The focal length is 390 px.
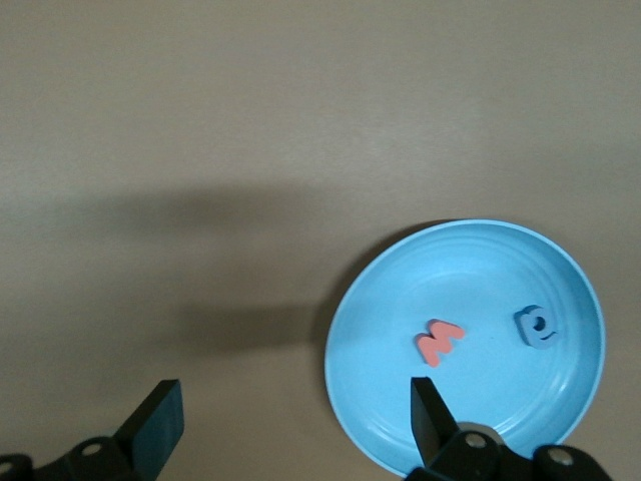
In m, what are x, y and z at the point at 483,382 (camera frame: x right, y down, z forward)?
(0.122, 0.106, 0.292)

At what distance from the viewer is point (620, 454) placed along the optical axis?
12.33 inches

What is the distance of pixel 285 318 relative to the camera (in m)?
0.282

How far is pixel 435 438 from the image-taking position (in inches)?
4.57

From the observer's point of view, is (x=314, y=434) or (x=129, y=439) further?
(x=314, y=434)

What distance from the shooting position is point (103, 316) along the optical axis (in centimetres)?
27.5

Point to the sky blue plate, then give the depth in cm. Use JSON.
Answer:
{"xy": [471, 261], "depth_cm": 27.6}

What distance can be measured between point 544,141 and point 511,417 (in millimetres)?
207

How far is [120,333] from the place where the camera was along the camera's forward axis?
27.7 cm

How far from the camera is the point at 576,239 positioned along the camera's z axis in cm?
28.4

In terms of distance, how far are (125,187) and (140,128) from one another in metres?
0.041

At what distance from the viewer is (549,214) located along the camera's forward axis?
280mm

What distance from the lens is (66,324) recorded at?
0.900 feet

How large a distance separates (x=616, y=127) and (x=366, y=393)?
26.2 centimetres

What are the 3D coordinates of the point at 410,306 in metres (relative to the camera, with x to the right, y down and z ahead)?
(0.063, 0.046, 0.280)

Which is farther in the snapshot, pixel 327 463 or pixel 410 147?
pixel 327 463

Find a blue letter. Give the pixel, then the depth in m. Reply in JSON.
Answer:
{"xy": [536, 326], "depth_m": 0.287}

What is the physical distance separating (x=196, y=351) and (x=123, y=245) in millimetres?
92

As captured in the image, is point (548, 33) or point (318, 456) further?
point (318, 456)
